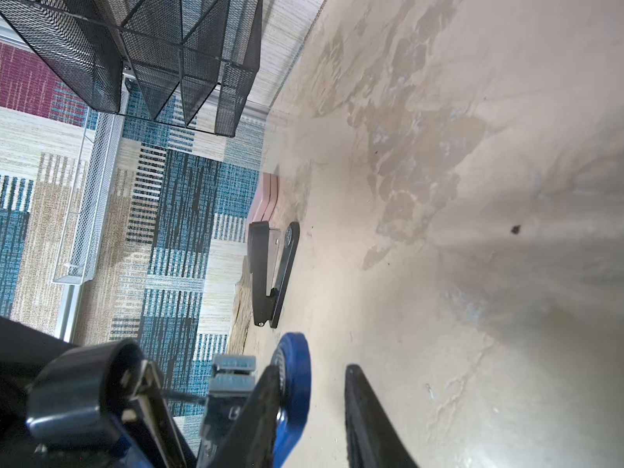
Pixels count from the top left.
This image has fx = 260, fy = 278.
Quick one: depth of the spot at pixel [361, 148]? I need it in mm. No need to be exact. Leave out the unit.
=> 229
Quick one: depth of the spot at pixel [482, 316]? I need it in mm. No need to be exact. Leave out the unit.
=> 116
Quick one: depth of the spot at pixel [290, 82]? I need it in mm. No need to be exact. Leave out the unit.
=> 510
